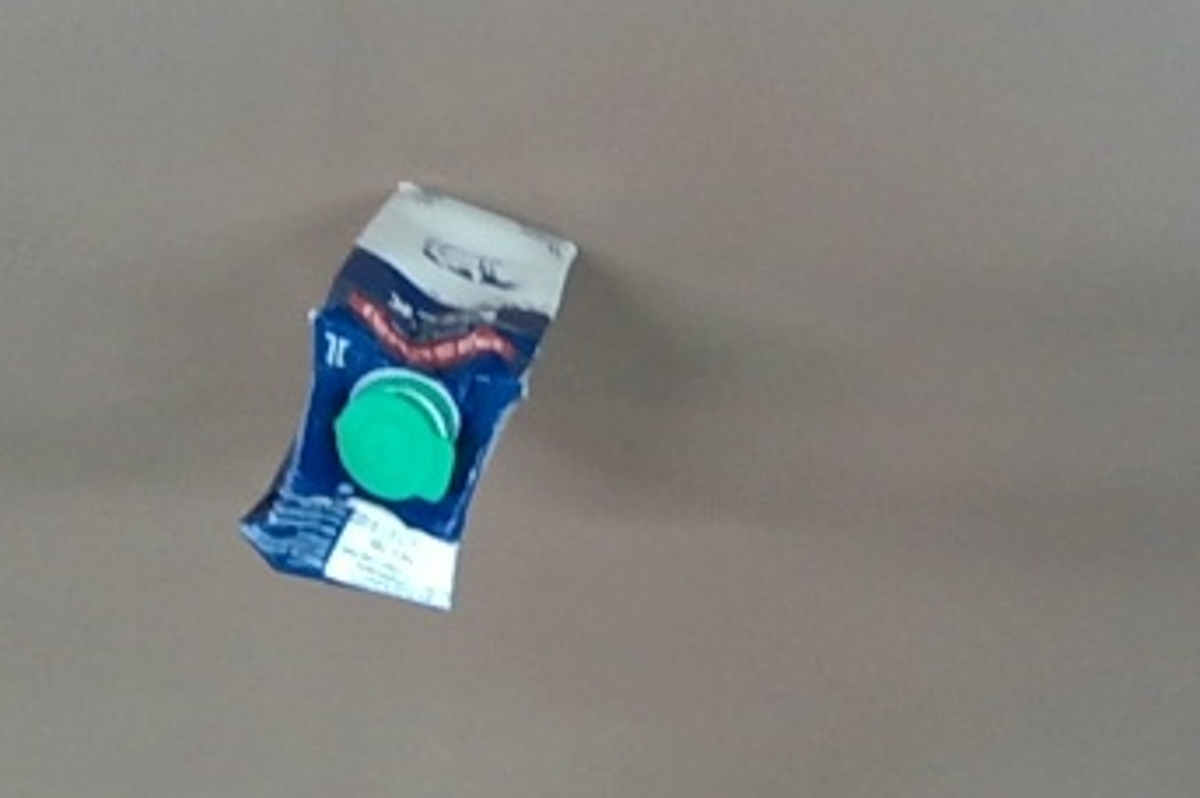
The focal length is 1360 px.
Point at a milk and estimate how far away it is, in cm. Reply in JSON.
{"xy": [397, 446], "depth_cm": 37.1}
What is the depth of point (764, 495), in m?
0.59
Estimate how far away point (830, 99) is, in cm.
53.4
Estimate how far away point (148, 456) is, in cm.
58.1
